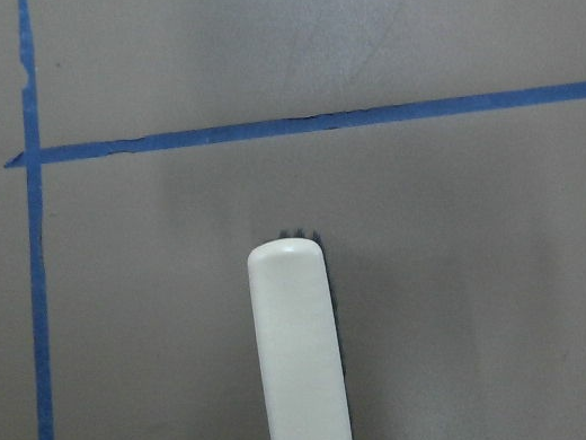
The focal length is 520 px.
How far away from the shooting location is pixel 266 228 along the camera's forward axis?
31.9 cm

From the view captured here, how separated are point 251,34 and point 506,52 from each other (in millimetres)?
156

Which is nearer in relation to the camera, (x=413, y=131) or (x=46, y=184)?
(x=413, y=131)

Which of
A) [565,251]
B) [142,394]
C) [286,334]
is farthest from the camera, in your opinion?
[142,394]

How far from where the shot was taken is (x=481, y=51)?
30.8 centimetres

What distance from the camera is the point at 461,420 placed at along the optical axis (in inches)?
11.84

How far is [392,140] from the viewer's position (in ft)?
1.023

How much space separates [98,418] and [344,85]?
0.252 meters

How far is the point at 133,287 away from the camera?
32.7cm

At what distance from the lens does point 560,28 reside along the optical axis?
303 mm

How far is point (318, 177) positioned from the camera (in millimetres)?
316

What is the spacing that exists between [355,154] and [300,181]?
3.7cm

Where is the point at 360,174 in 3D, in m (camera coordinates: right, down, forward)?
(0.041, -0.028, 0.313)

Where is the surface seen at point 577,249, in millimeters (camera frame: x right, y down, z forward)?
(165, 17, 297)

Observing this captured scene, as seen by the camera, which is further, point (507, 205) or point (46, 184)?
point (46, 184)

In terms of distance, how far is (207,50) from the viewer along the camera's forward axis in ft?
1.074

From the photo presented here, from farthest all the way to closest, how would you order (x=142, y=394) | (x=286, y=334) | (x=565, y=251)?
(x=142, y=394) → (x=565, y=251) → (x=286, y=334)

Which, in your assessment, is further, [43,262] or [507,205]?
[43,262]

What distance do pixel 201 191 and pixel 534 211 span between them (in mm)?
200

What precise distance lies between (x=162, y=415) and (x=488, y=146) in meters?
0.253

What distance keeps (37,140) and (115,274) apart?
0.100m

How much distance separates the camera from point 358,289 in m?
0.311

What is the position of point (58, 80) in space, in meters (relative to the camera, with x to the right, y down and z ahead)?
(-0.151, -0.090, 0.338)
